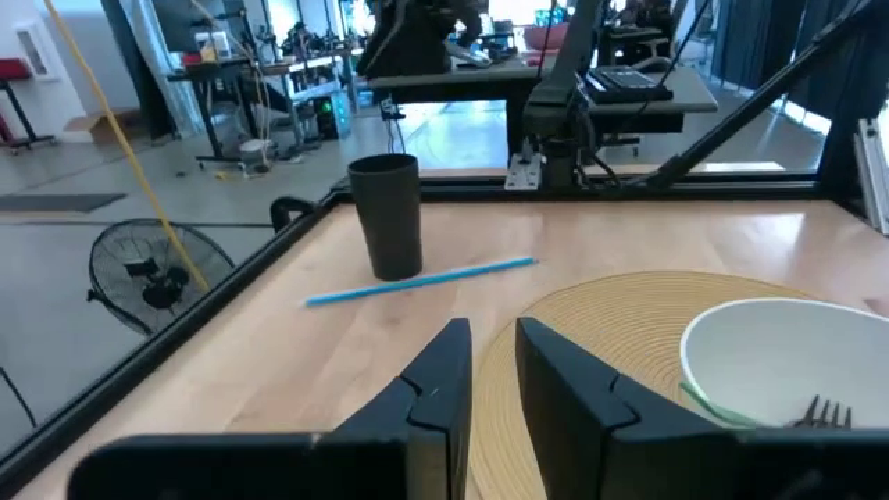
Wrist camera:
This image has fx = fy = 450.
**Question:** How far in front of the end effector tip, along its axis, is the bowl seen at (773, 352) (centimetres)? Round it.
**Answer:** 16 cm more.

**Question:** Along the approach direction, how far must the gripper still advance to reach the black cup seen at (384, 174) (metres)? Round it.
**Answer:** Close to 0.36 m.

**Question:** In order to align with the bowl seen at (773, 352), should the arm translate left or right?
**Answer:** Going by the photo, right.

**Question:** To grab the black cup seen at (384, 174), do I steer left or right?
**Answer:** Looks like left.

